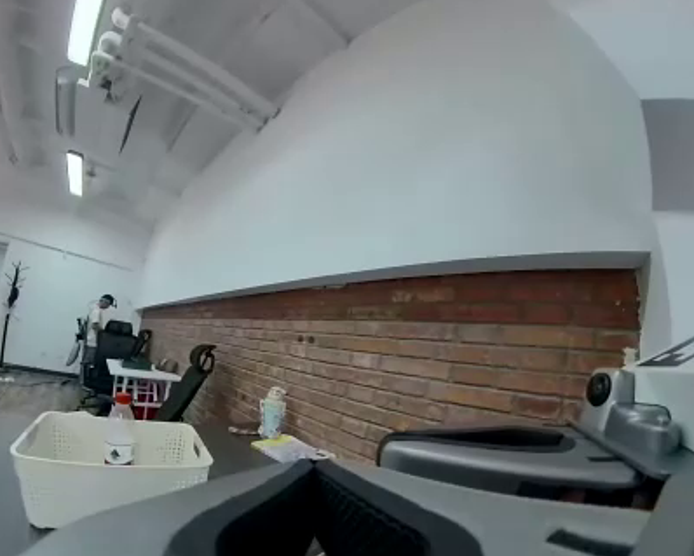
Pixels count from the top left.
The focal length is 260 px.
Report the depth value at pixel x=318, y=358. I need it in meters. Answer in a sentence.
The camera sees pixel x=318, y=358 at a depth of 1.038 meters.
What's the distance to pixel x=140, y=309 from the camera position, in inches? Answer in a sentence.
Looking through the camera, pixel x=140, y=309 is about 134.4 inches away.
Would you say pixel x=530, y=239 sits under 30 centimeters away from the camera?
nope
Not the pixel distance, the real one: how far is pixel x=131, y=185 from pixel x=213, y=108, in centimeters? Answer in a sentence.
The straight-line distance between pixel x=131, y=185 and pixel x=213, y=108 is 270.9 centimeters.
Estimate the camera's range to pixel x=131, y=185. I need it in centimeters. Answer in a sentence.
From where the picture was taken, pixel x=131, y=185 is about 320.8 centimeters away.
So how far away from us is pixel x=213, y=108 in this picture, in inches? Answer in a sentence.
Measured from the camera, pixel x=213, y=108 is 66.3 inches away.
